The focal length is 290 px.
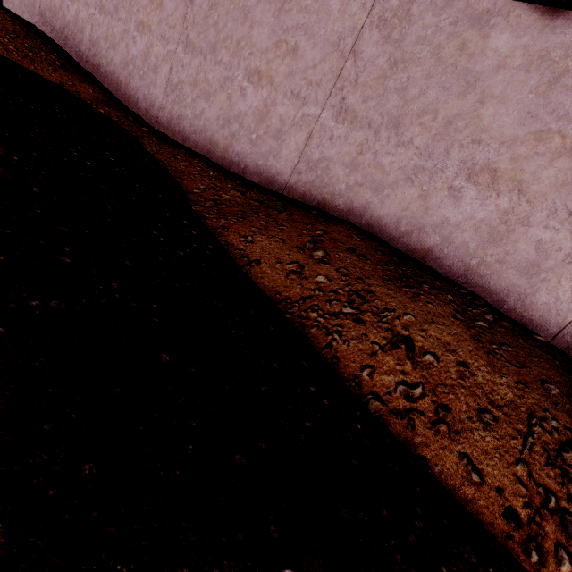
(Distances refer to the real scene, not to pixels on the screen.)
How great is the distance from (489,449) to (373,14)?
199 inches

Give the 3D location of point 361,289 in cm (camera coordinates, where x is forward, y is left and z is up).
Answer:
(268, -71, -3)

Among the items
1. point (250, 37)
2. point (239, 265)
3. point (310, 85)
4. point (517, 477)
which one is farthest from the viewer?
point (250, 37)

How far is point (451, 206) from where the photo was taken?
3.49 metres

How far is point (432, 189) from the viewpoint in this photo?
141 inches

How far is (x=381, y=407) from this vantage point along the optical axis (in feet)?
6.24

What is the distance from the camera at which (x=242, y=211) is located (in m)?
3.84

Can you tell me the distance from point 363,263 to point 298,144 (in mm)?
2577

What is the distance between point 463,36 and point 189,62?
5.01 m

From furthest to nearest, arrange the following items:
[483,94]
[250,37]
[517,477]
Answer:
[250,37], [483,94], [517,477]

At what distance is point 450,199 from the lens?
349cm

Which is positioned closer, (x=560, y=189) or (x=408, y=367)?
(x=408, y=367)

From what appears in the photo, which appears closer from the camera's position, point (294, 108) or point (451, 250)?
point (451, 250)

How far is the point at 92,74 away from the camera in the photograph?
7922 mm

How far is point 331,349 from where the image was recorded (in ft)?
7.21

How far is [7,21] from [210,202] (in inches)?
376

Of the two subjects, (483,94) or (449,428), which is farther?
(483,94)

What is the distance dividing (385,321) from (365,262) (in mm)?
910

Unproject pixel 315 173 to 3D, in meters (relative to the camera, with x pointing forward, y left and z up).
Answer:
(4.45, -0.45, 1.75)

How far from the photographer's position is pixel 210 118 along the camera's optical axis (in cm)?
559

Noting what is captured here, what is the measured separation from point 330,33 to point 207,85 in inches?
102

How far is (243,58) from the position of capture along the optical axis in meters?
5.04

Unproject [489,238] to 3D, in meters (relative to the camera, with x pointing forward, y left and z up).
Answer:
(3.31, -2.35, 0.55)
